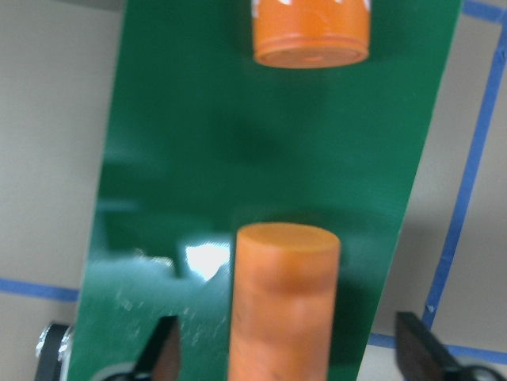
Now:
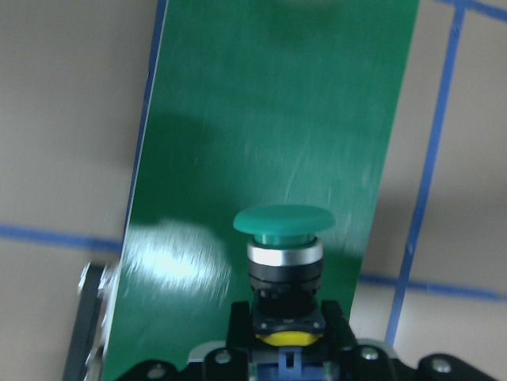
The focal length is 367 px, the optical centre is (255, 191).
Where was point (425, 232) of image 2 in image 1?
[450, 292]
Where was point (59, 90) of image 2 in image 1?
[21, 123]
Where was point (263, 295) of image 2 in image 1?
moved
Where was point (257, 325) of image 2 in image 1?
moved
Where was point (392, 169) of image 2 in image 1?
[413, 217]
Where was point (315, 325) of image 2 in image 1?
moved
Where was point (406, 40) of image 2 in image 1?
[433, 80]
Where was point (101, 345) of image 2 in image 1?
out of view
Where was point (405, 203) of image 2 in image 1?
[427, 257]
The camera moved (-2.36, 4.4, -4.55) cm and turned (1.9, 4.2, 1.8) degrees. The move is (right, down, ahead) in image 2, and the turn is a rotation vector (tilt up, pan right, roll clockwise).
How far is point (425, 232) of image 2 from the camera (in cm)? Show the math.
Same point in image 1: (450, 292)
Lens distortion: small
Without the rotation = (450, 292) rotated by (-1.9, -4.2, -1.8) degrees = (421, 296)
Parallax in y = 296 - 232 = 64 px
Pixels from centre = 296 - 191 = 105 px
Depth = (focal length · move down - pixels from centre · move ahead) / parallax = (367 · 4.4 - 105 · (-4.55)) / 64 = (1614.8 - (-477.75)) / 64 = 2092.55 / 64 = 32.7 cm
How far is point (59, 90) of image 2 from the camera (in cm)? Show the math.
Same point in image 1: (21, 123)
Lens distortion: small
Without the rotation = (21, 123) rotated by (-1.9, -4.2, -1.8) degrees = (-19, 140)
Parallax in x = -19 - 59 = -78 px
Pixels from centre = -19 - 255 = -274 px
Depth = (focal length · move right - pixels from centre · move ahead) / parallax = (367 · (-2.36) - (-274) · (-4.55)) / (-78) = (-866.12 - 1246.7) / (-78) = -2112.82 / (-78) = 27.1 cm
